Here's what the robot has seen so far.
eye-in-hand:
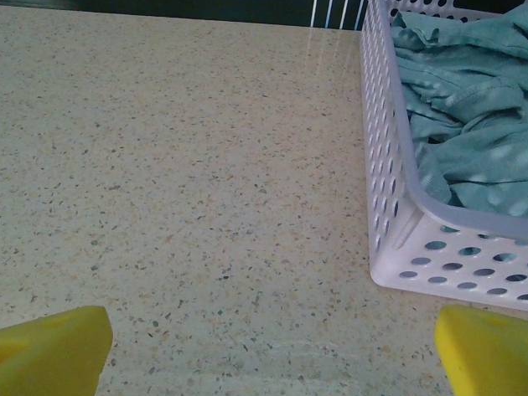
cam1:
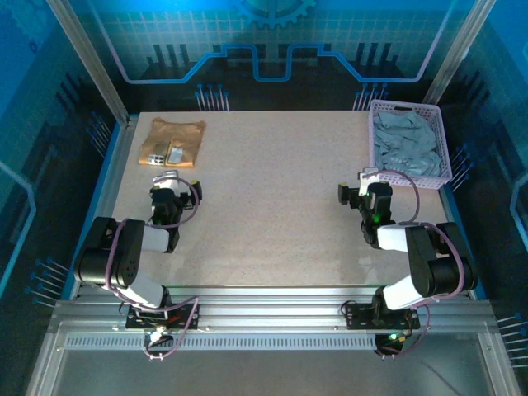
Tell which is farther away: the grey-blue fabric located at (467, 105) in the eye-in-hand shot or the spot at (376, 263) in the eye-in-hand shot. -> grey-blue fabric located at (467, 105) in the eye-in-hand shot
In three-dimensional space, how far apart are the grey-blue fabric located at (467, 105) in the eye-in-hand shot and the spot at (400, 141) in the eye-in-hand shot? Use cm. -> 14.9
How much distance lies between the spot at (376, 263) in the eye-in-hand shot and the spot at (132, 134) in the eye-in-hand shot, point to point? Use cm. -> 20.4
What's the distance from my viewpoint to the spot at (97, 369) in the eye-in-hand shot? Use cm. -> 8.8
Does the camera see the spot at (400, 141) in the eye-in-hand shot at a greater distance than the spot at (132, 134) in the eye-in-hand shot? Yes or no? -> no
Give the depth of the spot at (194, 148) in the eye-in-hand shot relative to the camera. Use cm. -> 25.3
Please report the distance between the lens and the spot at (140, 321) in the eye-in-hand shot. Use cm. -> 16.7
